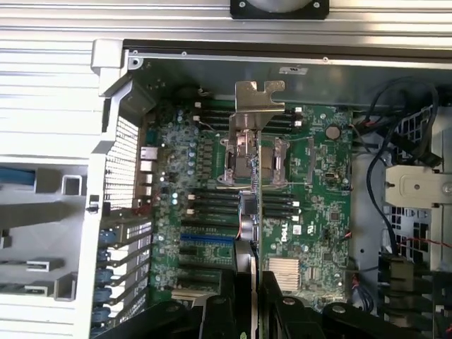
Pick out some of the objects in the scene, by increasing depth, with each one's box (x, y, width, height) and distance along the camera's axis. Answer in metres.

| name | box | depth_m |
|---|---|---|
| black cable | [366, 119, 35, 137] | 0.368 |
| black cable | [352, 141, 28, 9] | 0.407 |

